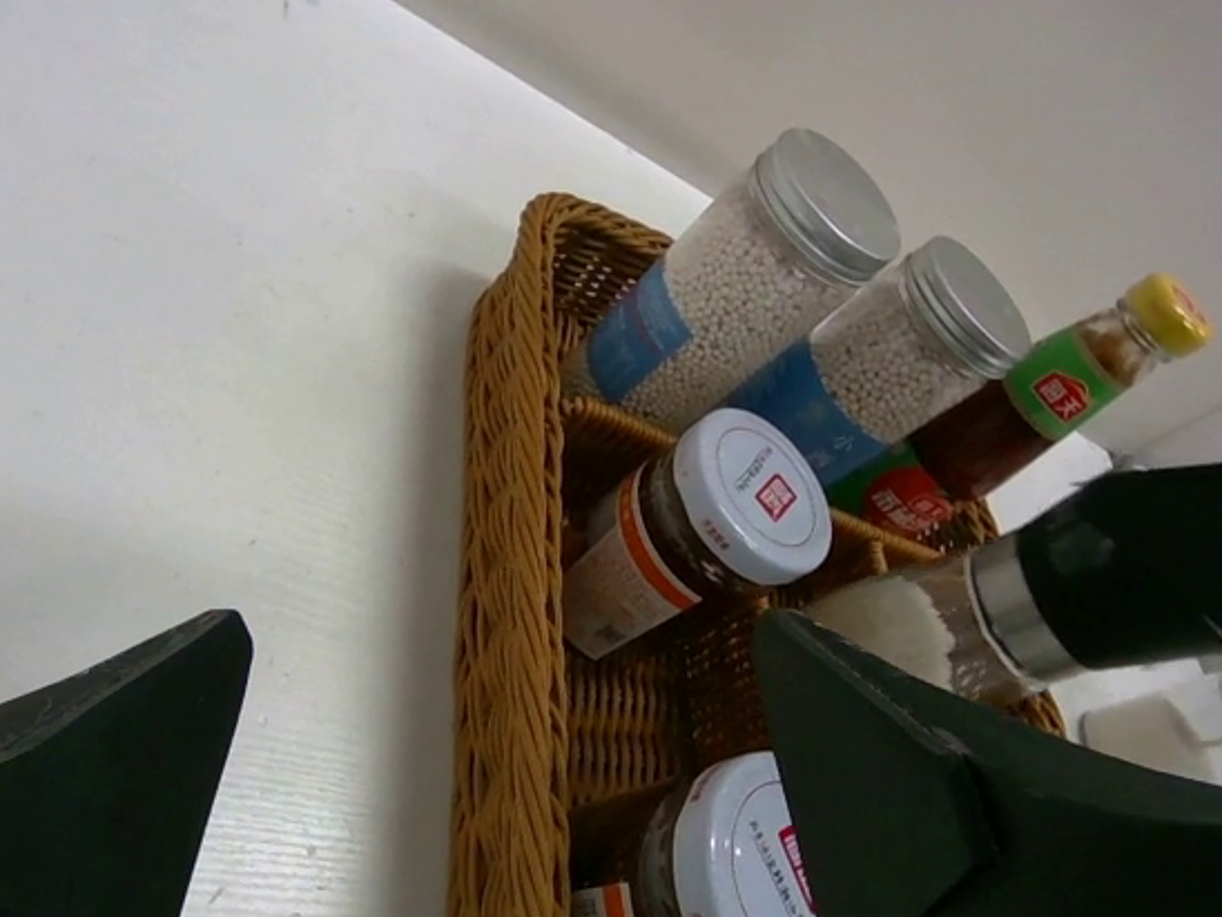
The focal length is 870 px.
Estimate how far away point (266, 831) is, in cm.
25.0
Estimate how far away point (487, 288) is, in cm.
39.7
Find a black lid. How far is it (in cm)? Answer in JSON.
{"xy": [1138, 567], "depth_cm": 23.2}
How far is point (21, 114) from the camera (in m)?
0.319
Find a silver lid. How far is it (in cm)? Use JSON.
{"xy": [826, 204], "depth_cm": 28.1}
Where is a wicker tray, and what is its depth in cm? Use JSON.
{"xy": [558, 732], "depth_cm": 24.9}
